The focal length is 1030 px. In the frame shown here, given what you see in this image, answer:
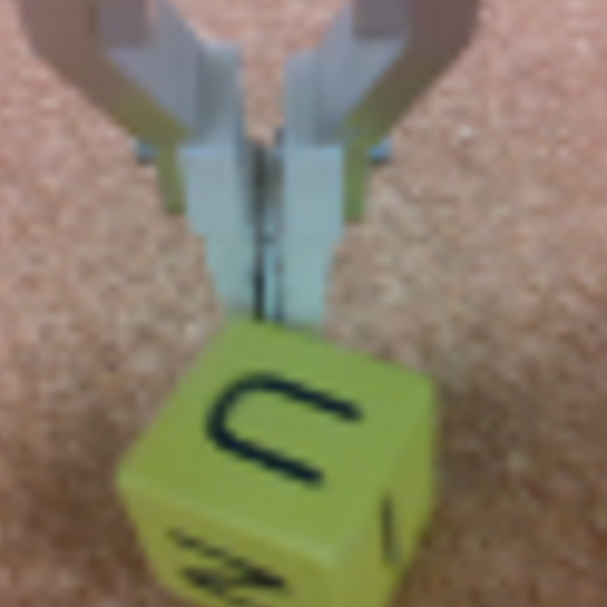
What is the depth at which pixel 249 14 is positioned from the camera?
0.277 meters

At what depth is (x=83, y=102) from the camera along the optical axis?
258mm

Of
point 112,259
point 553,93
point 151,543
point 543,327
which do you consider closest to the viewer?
point 151,543

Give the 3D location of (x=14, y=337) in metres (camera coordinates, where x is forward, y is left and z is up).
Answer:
(0.209, 0.058, -0.007)

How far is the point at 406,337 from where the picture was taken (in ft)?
0.656

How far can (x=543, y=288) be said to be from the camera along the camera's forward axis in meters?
0.205

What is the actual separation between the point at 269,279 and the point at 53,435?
0.209 ft

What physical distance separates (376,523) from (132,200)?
4.60 inches

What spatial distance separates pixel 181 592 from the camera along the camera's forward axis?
16.2cm

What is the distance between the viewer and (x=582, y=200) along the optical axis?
0.721 feet

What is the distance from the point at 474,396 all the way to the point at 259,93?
10.4 cm

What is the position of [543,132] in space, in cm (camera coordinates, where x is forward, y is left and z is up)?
(23.5, -5.4, 3.9)

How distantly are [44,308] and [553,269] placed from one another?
0.342 feet

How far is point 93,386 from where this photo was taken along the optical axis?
0.199 m

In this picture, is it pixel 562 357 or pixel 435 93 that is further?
pixel 435 93

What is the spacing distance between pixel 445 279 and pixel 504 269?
12 mm

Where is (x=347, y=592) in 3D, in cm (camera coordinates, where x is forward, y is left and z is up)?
(14.0, -0.6, -3.9)

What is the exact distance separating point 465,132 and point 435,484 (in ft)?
0.310

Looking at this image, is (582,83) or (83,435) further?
(582,83)

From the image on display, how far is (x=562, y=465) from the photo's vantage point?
0.178 m

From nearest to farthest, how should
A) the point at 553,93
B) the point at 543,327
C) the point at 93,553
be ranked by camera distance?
the point at 93,553 → the point at 543,327 → the point at 553,93

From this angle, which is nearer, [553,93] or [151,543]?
[151,543]

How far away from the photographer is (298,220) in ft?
0.700
